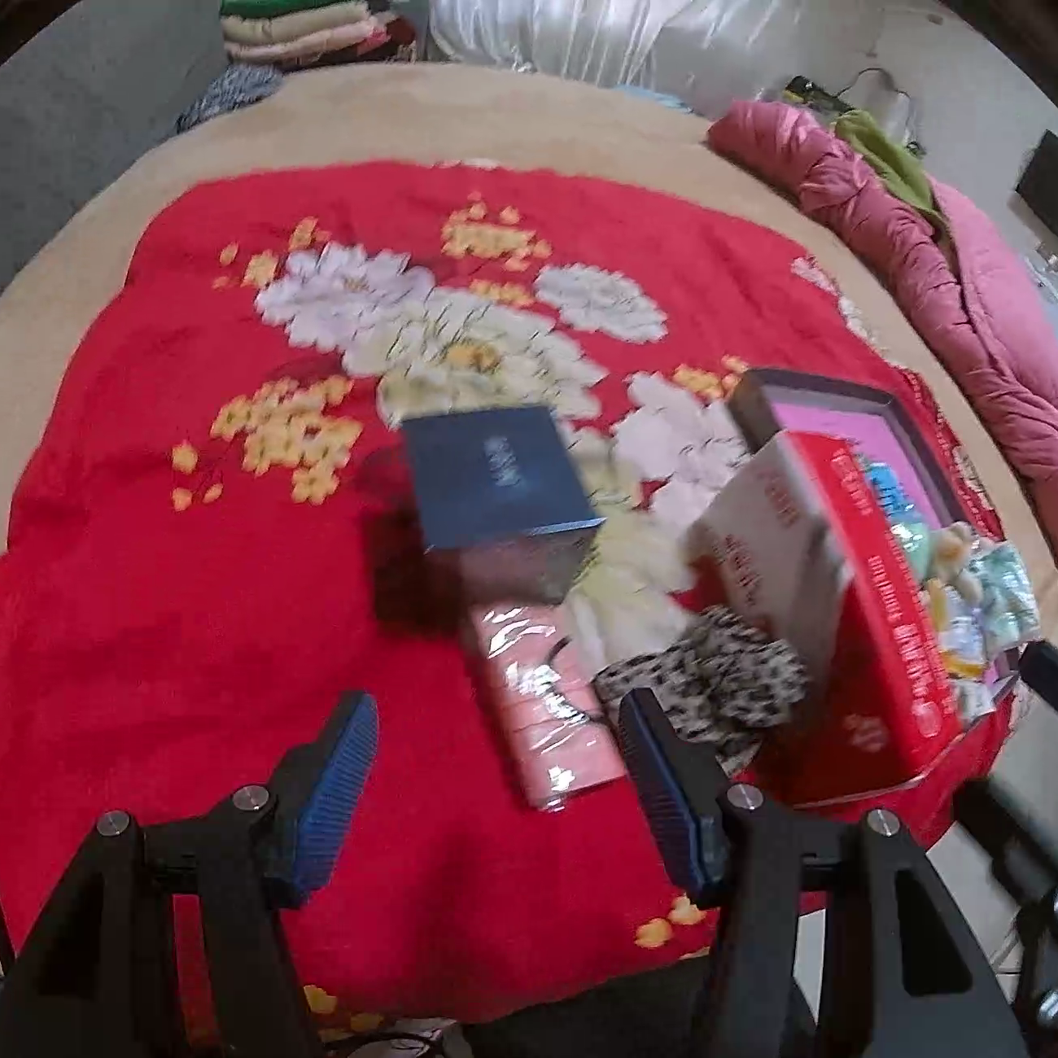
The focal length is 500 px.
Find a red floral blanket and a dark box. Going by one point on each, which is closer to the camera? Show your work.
Red floral blanket: pixel (206, 567), depth ≈ 22.0 cm
Dark box: pixel (509, 519), depth ≈ 19.5 cm
Depths: 19.5 < 22.0
Closer to the camera: dark box
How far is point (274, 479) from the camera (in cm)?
24.9
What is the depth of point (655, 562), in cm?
26.4
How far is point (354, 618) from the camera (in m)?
0.227
